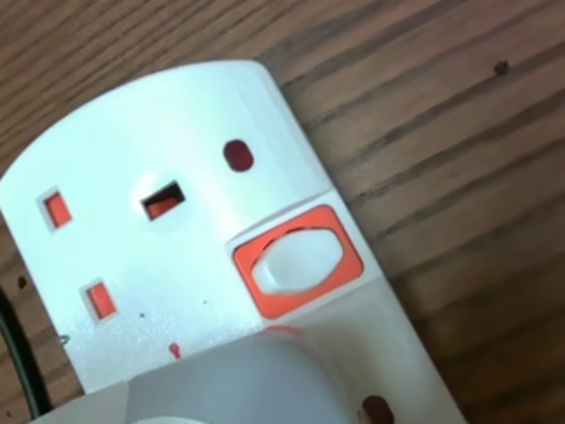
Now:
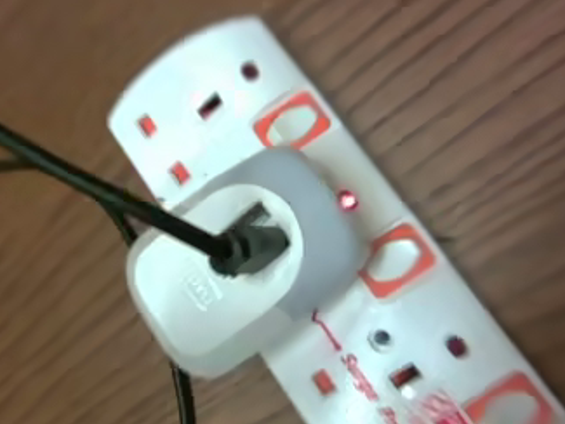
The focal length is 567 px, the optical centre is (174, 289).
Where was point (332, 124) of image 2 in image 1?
[365, 269]
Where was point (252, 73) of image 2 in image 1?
[243, 159]
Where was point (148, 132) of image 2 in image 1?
[57, 222]
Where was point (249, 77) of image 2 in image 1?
[236, 163]
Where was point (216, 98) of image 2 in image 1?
[175, 189]
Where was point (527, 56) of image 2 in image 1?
out of view
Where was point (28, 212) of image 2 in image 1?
out of view
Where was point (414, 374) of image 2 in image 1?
out of view
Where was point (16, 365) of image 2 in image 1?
out of view
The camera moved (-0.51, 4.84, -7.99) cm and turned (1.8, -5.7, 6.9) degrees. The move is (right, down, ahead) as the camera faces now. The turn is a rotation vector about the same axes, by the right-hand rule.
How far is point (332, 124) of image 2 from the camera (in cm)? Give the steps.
Match in image 1: (365, 269)
Lens distortion: small
Corrected for the turn = (365, 269) rotated by (-1.8, 5.7, -6.9) degrees = (427, 259)
Parallax in y = 259 - 124 = 135 px
Pixels from centre = 259 - 289 = -30 px
Depth = (focal length * move down - pixels from centre * move ahead) / parallax = (567 * 4.84 - (-30) * (-7.99)) / 135 = (2744.28 - 239.7) / 135 = 2504.58 / 135 = 18.6 cm
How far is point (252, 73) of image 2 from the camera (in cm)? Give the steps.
Match in image 1: (243, 159)
Lens distortion: small
Corrected for the turn = (243, 159) rotated by (-1.8, 5.7, -6.9) degrees = (285, 165)
Parallax in y = 165 - 73 = 92 px
Pixels from centre = 165 - 289 = -124 px
Depth = (focal length * move down - pixels from centre * move ahead) / parallax = (567 * 4.84 - (-124) * (-7.99)) / 92 = (2744.28 - 990.76) / 92 = 1753.52 / 92 = 19.1 cm
